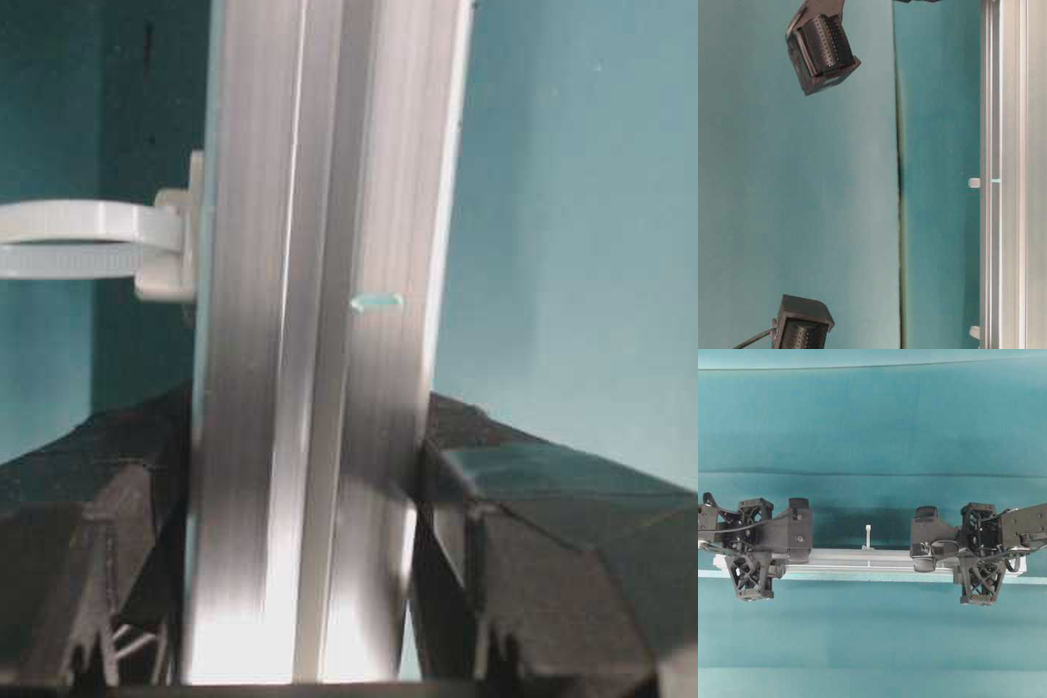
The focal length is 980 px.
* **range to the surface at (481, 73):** 18cm
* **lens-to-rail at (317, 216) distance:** 12cm
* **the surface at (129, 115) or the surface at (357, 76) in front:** the surface at (357, 76)
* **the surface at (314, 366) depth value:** 12cm
